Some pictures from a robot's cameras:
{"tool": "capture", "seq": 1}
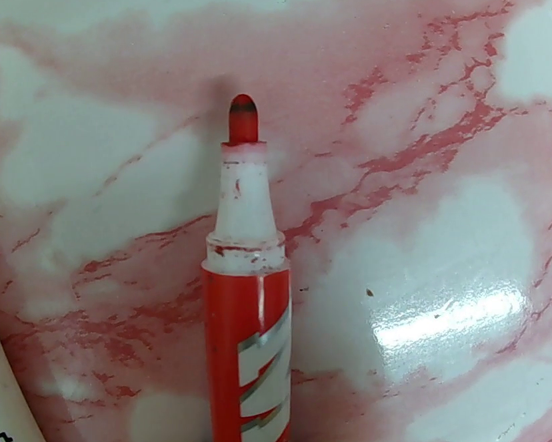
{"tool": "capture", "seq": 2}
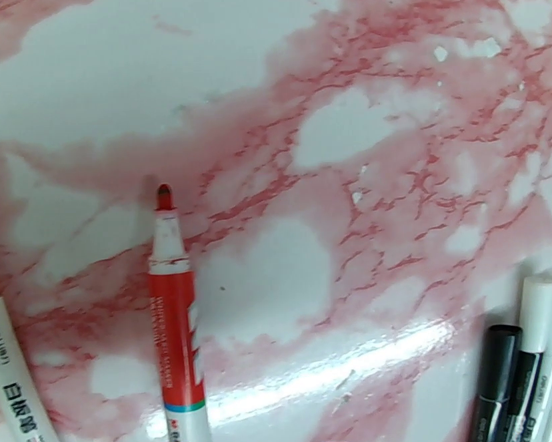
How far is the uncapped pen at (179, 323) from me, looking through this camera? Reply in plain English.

The uncapped pen at (179, 323) is at a depth of 13.2 cm.

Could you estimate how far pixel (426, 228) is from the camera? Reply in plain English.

The photo places pixel (426, 228) at a depth of 16.6 cm.

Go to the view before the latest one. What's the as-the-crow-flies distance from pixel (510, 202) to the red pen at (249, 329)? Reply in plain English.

distance from pixel (510, 202) to the red pen at (249, 329) is roughly 5.8 cm

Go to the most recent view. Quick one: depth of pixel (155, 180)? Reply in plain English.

The photo places pixel (155, 180) at a depth of 14.3 cm.

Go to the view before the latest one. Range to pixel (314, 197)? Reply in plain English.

The camera sees pixel (314, 197) at a depth of 8.0 cm.

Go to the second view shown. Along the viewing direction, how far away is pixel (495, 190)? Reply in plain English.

Seen from the camera, pixel (495, 190) lies at a depth of 17.3 cm.

